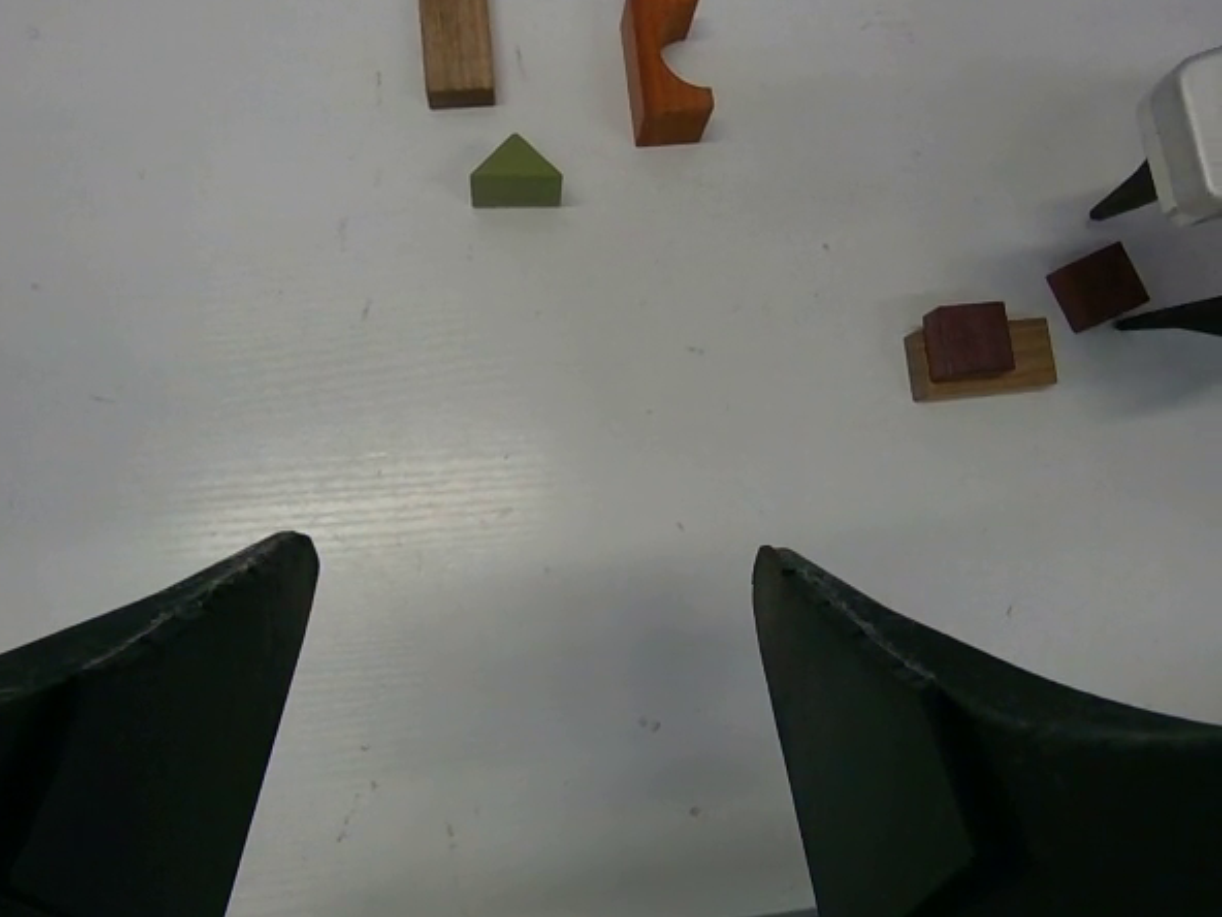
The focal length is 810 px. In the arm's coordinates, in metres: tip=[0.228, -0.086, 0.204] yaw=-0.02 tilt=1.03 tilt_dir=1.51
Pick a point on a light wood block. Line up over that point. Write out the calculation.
Light wood block: at (453, 73)
Spot straight below the gripper: (513, 575)
Offset right in the picture ~ -0.031 m
Offset up in the picture ~ 0.213 m
Picture right, in the arm's axes = (cos(yaw), sin(yaw)) = (cos(-0.02), sin(-0.02)) = (1.000, -0.020)
Picture up, in the arm's axes = (-sin(yaw), cos(yaw)) = (0.020, 1.000)
Move = offset right * picture right + offset up * picture up = -0.031 * (1.000, -0.020) + 0.213 * (0.020, 1.000) = (-0.027, 0.214) m
New position = tip + move = (0.228, -0.086) + (-0.027, 0.214) = (0.201, 0.128) m
Length of the move = sqrt((-0.027)**2 + 0.214**2) = 0.216 m
Already lined up (within 0.02 m)? 0.216 >= 0.02, so no
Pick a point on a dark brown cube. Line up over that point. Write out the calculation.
Dark brown cube: at (1101, 286)
Spot straight below the gripper: (513, 575)
Offset right in the picture ~ 0.257 m
Offset up in the picture ~ 0.130 m
Picture right, in the arm's axes = (cos(yaw), sin(yaw)) = (cos(-0.02), sin(-0.02)) = (1.000, -0.020)
Picture up, in the arm's axes = (-sin(yaw), cos(yaw)) = (0.020, 1.000)
Move = offset right * picture right + offset up * picture up = 0.257 * (1.000, -0.020) + 0.130 * (0.020, 1.000) = (0.260, 0.125) m
New position = tip + move = (0.228, -0.086) + (0.260, 0.125) = (0.488, 0.039) m
Length of the move = sqrt(0.260**2 + 0.125**2) = 0.288 m
Already lined up (within 0.02 m)? 0.288 >= 0.02, so no
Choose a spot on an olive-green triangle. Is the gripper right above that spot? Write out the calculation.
Olive-green triangle: at (517, 176)
Spot straight below the gripper: (513, 575)
Offset right in the picture ~ -0.002 m
Offset up in the picture ~ 0.161 m
Picture right, in the arm's axes = (cos(yaw), sin(yaw)) = (cos(-0.02), sin(-0.02)) = (1.000, -0.020)
Picture up, in the arm's axes = (-sin(yaw), cos(yaw)) = (0.020, 1.000)
Move = offset right * picture right + offset up * picture up = -0.002 * (1.000, -0.020) + 0.161 * (0.020, 1.000) = (0.001, 0.161) m
New position = tip + move = (0.228, -0.086) + (0.001, 0.161) = (0.229, 0.075) m
Length of the move = sqrt(0.001**2 + 0.161**2) = 0.161 m
Lined up (within 0.02 m)? 0.161 >= 0.02, so no
